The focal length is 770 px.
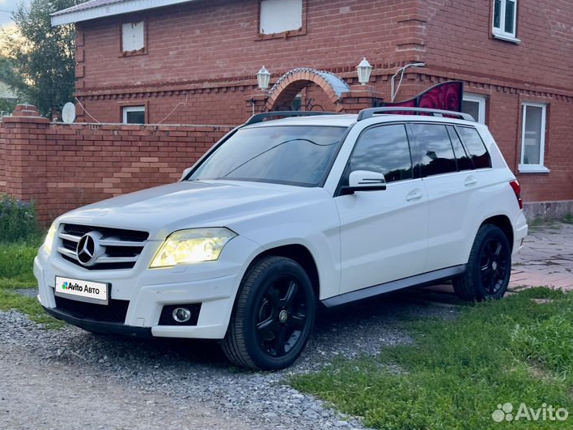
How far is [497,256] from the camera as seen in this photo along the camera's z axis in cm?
743

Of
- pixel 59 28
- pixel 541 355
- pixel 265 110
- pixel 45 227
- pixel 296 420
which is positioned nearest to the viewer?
pixel 296 420

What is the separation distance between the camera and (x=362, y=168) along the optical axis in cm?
594

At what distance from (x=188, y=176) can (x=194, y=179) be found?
111mm

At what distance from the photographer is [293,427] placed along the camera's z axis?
4149 millimetres

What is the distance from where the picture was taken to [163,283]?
4.73 metres

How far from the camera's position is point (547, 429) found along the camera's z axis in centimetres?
412

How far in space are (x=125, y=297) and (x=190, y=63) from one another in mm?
12749

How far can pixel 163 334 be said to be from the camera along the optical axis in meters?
4.77

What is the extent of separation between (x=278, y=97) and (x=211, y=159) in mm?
6972

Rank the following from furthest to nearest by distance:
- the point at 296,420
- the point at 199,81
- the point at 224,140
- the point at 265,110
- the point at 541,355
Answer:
1. the point at 199,81
2. the point at 265,110
3. the point at 224,140
4. the point at 541,355
5. the point at 296,420

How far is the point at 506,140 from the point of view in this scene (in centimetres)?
1526

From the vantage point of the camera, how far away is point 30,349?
18.5 ft

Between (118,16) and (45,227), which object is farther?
(118,16)

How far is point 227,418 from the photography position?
4266 mm

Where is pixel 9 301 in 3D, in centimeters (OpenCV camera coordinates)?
(-254, 79, 705)

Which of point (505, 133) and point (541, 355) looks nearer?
point (541, 355)

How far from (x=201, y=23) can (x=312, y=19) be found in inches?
126

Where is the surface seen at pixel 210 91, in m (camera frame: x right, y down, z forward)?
(-1.62, -2.64, 16.47)

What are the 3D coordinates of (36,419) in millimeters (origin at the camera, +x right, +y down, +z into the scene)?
(-1370, 1116, 4204)

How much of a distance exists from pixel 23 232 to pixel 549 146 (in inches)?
446

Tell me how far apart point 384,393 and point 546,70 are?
44.0 ft
